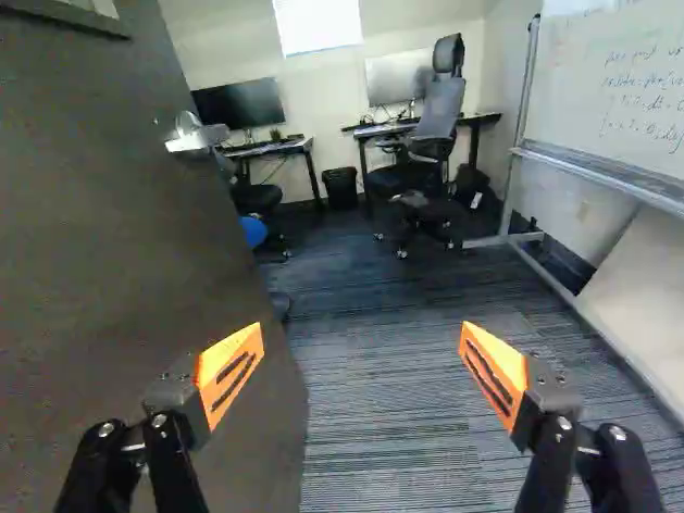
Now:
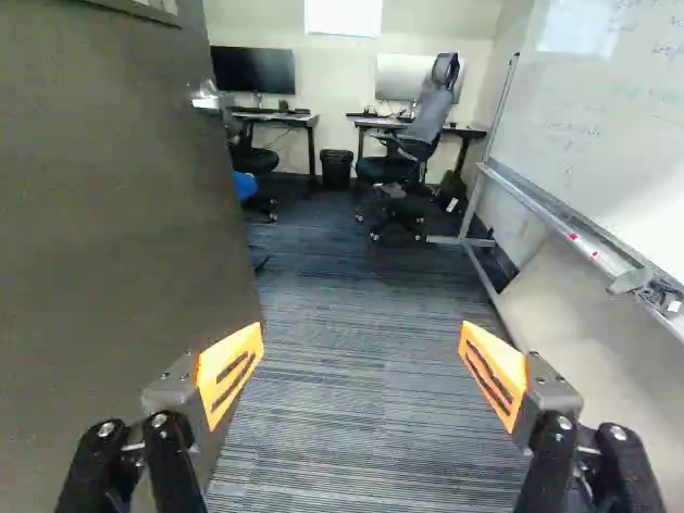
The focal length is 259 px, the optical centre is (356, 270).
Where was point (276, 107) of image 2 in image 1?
[268, 138]
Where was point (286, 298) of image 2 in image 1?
[323, 349]
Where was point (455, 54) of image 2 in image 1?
[458, 35]
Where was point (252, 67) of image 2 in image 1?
[237, 104]
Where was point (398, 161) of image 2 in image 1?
[414, 166]
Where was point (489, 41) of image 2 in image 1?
[481, 19]
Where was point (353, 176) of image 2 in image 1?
[361, 192]
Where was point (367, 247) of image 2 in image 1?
[396, 268]
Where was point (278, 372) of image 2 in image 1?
[338, 457]
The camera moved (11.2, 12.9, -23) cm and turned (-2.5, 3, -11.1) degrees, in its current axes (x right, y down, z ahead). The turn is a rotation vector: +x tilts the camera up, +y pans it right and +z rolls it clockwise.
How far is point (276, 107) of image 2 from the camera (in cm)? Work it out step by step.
Same point in image 1: (268, 138)
Lens distortion: small
Without the rotation = (268, 138) rotated by (2.5, -3, 11.1) degrees = (280, 104)
Shift in x = 280 - 276 = 4 px, too small to triangulate
Depth ≈ 282.4 cm
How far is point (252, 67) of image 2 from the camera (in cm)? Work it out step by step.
Same point in image 1: (237, 104)
Lens distortion: small
Without the rotation = (237, 104) rotated by (2.5, -3, 11.1) degrees = (254, 61)
Shift in y = 61 - 67 = -6 px, too small to triangulate
Depth ≈ 245.3 cm
